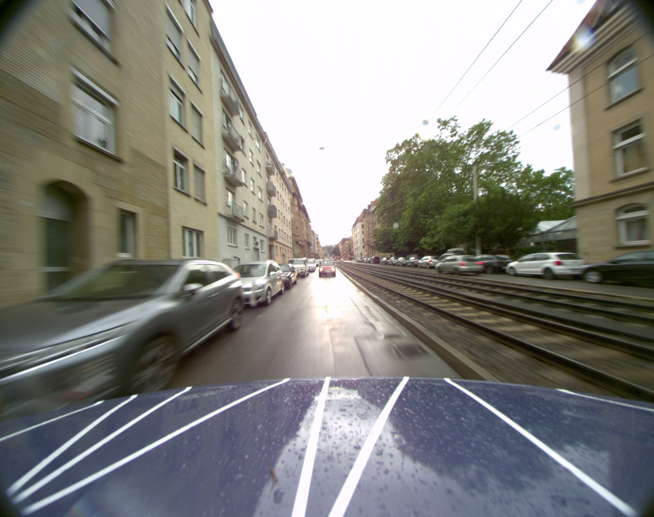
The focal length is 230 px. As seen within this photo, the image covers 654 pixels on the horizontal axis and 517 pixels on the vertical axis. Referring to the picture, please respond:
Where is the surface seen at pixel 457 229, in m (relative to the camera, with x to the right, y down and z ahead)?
(13.70, -2.98, 24.40)

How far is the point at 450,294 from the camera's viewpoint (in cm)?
979

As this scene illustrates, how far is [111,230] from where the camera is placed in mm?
7262

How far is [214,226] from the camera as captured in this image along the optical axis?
14.0 metres

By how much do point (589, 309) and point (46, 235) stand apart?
1520 centimetres

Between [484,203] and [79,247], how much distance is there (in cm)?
2788

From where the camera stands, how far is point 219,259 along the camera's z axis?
1441cm

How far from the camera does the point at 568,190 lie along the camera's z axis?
43555mm

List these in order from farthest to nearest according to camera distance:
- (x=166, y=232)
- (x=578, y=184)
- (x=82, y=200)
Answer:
(x=578, y=184) > (x=166, y=232) > (x=82, y=200)

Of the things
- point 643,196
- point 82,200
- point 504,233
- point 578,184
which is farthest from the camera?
point 504,233

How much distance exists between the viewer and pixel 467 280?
1379 cm

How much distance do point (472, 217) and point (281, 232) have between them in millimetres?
24461

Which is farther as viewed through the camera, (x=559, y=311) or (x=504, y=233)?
(x=504, y=233)

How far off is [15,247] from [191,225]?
6.73 m

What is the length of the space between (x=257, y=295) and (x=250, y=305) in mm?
369

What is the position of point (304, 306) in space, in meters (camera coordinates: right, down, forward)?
(-0.82, 1.76, 8.47)

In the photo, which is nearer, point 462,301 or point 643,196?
point 462,301

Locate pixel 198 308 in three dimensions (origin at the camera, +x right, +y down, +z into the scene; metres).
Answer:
(-2.08, 0.80, 3.73)

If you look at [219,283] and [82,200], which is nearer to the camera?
[219,283]

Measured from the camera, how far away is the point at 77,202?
6.52 meters

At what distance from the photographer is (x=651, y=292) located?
8.89 metres

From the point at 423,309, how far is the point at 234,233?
1430cm

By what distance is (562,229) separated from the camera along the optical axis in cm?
1816
